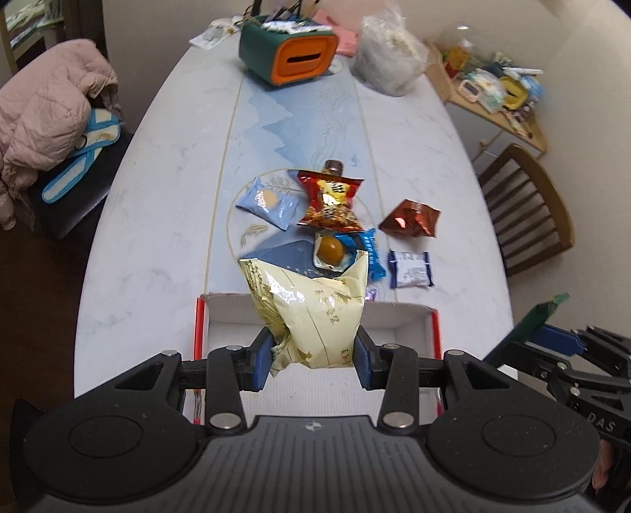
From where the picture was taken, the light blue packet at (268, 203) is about 17.8 inches away.
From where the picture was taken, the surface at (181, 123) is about 19.2 inches away.
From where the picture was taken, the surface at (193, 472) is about 1.7 inches away.
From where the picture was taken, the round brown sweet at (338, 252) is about 17.2 inches away.
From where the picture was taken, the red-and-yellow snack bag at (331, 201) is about 16.8 inches away.
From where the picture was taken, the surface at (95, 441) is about 1.7 inches away.
